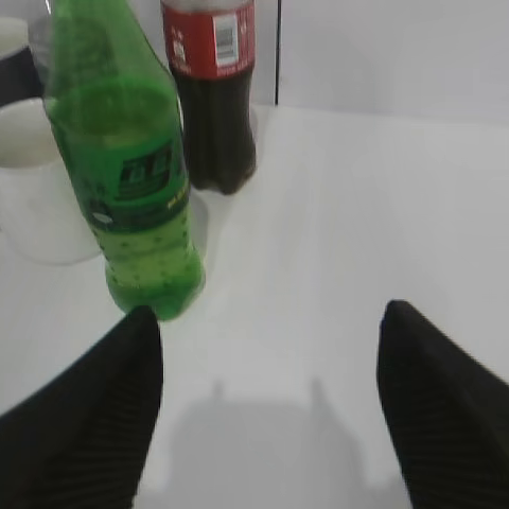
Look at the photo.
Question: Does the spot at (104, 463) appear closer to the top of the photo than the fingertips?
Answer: No.

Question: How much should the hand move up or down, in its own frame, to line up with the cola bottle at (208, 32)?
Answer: You'd move 5.3 cm up.

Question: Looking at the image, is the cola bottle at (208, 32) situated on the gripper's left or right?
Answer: Left, as far as I can tell.

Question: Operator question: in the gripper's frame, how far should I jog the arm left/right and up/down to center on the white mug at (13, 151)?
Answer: It's 17.5 cm to the left and 2.4 cm down in the gripper's frame.

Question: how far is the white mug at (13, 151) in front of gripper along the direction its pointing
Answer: Roughly 26.0 cm ahead of the tips.

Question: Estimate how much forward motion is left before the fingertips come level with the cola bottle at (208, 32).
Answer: 25.1 cm from the fingertips.

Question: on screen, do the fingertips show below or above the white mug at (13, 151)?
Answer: In the image, the fingertips are below the white mug at (13, 151).

